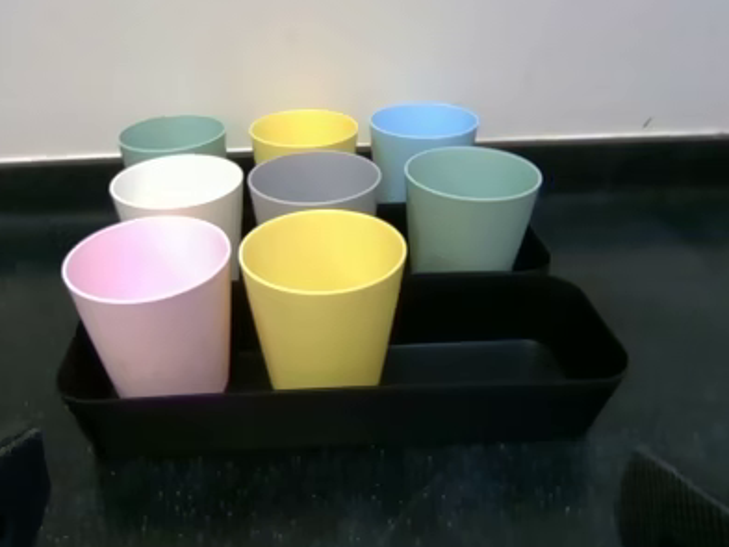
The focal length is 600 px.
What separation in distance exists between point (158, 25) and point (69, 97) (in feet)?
0.317

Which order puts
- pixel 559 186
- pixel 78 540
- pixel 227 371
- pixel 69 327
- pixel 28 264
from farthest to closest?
pixel 559 186
pixel 28 264
pixel 69 327
pixel 227 371
pixel 78 540

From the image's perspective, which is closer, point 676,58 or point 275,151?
point 275,151

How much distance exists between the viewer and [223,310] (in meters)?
0.279

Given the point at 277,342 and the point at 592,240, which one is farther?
the point at 592,240

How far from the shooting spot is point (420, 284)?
0.337 meters

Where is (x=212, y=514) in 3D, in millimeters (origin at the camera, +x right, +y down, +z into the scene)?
(-67, 106, 256)

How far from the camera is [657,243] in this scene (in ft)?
1.573

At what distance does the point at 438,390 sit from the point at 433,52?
307 millimetres

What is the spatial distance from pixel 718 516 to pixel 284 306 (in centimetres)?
19.6

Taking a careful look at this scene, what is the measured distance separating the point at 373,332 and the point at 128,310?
0.348 feet

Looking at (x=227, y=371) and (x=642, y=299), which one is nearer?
(x=227, y=371)

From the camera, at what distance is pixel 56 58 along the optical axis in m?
0.453

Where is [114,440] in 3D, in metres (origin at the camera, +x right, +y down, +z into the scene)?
(-0.117, 0.078, 0.268)

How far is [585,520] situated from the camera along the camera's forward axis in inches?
10.35

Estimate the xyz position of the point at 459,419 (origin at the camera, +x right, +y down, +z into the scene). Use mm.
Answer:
(43, 69, 285)

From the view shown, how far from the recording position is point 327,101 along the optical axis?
0.491m

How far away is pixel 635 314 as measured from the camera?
39.8cm

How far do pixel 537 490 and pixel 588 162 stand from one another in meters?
0.339

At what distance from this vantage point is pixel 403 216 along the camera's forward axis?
16.10 inches

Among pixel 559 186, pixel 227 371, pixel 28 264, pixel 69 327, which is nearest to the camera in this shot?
pixel 227 371

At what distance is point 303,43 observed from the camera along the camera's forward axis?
46.6 cm

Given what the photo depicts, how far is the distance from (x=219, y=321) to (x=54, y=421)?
0.109 m
